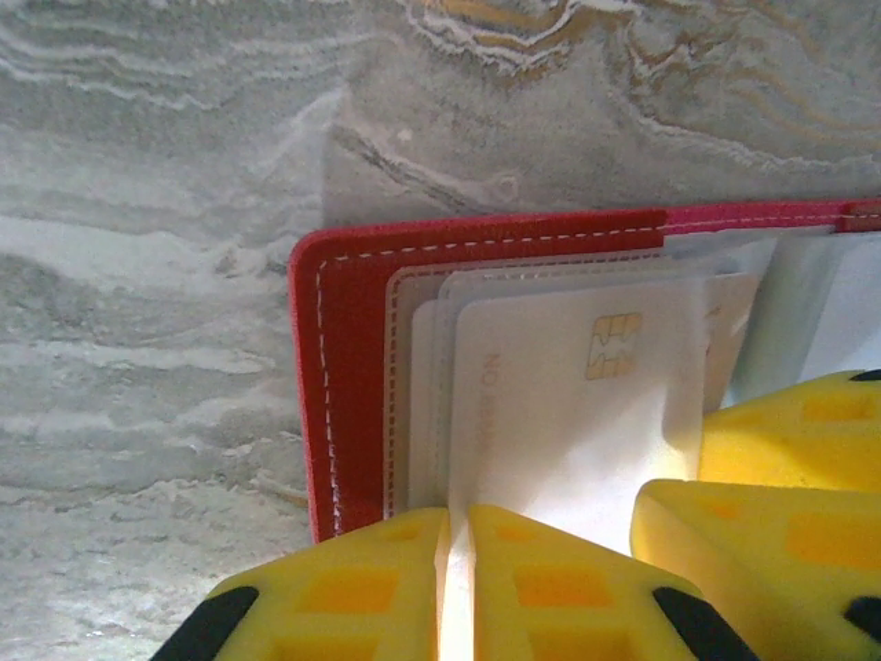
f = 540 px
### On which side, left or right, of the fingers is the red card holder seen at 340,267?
left

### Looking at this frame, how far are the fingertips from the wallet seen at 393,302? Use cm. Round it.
4 centimeters

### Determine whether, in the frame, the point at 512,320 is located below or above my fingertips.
above

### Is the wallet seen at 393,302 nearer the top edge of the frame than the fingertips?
yes

